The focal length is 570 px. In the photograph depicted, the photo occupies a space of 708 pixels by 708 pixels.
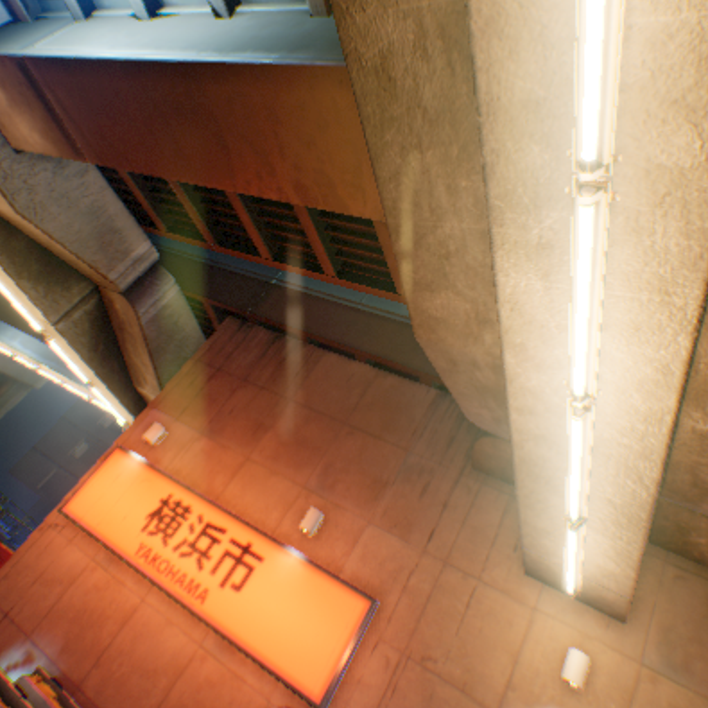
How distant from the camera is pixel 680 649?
339 inches

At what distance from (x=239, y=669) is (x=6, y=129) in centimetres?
1092

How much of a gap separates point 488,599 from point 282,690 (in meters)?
3.43

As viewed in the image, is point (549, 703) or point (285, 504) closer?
point (549, 703)

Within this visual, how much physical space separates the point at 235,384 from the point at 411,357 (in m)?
4.14

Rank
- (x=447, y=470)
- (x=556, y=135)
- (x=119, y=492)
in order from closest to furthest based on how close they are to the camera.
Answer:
1. (x=556, y=135)
2. (x=447, y=470)
3. (x=119, y=492)

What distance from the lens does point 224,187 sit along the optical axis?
854cm

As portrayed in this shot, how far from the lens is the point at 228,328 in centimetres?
1487

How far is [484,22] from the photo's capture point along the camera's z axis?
308 cm

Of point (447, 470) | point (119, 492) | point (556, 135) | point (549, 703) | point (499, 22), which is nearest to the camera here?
point (499, 22)

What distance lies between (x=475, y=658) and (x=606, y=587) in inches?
88.7

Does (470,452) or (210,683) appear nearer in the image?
(210,683)

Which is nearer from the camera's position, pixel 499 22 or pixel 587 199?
pixel 499 22

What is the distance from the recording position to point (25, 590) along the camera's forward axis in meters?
11.6

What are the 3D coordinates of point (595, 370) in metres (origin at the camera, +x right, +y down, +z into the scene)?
(2.04, 0.10, 4.90)

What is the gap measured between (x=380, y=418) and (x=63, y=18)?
382 inches

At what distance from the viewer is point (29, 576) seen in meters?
11.8

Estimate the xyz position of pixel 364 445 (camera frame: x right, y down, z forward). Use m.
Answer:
(0.21, 1.73, 11.80)

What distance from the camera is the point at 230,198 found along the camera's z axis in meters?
11.2

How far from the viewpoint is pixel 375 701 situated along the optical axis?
915 cm

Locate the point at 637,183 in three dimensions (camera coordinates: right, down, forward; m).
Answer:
(1.73, -1.05, 3.39)

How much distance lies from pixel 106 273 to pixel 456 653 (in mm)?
11181

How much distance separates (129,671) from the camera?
10.3 meters
